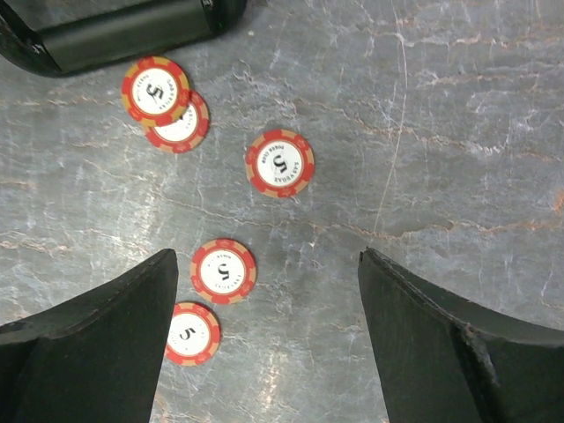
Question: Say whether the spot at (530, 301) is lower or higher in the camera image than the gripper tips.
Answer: lower

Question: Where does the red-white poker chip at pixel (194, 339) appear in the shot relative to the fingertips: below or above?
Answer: below

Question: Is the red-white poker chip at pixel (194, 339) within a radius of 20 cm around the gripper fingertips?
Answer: yep

